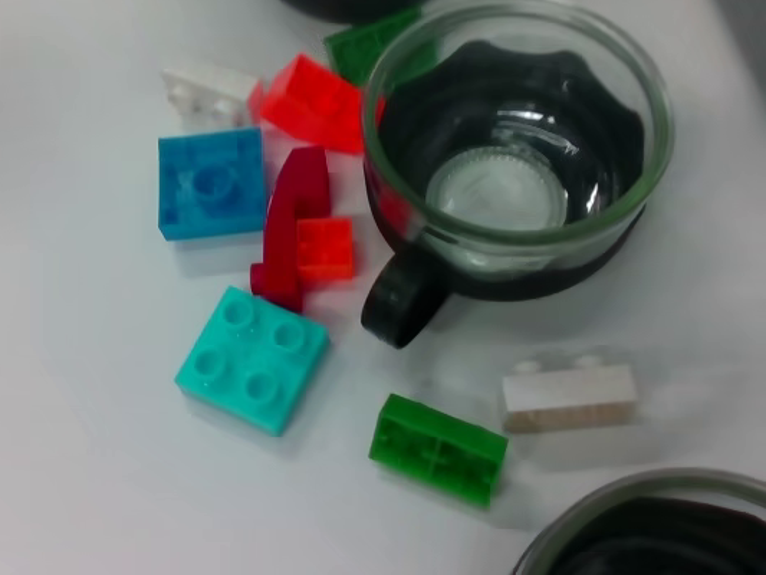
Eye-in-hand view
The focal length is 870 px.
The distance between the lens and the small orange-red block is 0.25 metres.
